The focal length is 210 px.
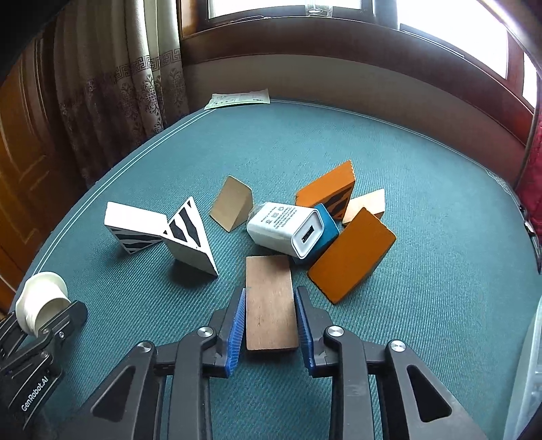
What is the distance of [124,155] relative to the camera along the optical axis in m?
0.637

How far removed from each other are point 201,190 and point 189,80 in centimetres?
59.4

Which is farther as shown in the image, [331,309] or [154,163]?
[154,163]

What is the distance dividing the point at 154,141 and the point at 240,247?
293mm

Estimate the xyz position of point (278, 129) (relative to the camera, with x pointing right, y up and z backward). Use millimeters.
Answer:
(9, 166, -288)

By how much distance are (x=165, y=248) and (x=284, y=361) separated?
0.124m

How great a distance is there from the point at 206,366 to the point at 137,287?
106mm

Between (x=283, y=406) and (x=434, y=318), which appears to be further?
(x=434, y=318)

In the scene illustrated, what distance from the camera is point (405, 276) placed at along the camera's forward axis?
13.4 centimetres

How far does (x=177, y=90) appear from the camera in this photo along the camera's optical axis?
0.498 metres

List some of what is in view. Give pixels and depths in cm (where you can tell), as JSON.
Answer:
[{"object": "tan wedge", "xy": [232, 207], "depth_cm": 16.3}, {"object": "blue block", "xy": [328, 226], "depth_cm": 13.4}, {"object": "paper sheet", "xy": [238, 98], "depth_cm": 40.1}, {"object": "teal cloth", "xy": [407, 170], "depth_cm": 22.4}, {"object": "white USB charger", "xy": [287, 230], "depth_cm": 12.0}, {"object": "clear plastic bin", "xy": [533, 355]}]

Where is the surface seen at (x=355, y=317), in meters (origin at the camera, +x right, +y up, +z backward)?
(0.053, -0.050, -0.119)

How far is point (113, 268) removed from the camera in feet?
0.469

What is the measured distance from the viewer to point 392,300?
0.124 metres

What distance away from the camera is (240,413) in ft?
0.278

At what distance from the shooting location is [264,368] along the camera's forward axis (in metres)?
0.102

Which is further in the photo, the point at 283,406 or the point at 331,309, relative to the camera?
the point at 331,309

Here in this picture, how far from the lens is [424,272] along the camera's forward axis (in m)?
0.134
